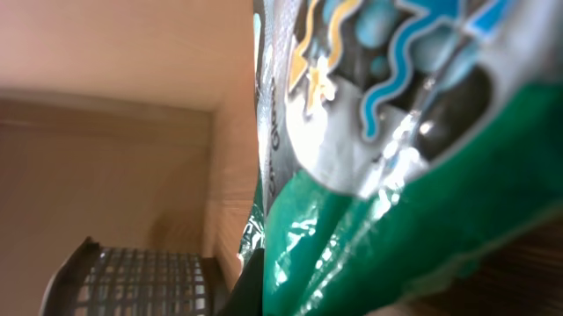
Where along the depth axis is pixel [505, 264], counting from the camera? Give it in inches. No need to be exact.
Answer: 5 in
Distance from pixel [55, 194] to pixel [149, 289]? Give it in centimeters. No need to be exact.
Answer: 45 cm
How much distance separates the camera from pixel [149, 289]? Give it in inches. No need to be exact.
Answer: 20 in
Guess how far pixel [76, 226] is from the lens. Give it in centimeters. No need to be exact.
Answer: 75 cm
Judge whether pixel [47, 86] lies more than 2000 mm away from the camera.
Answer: Nope
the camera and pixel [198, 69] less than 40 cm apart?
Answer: Nope
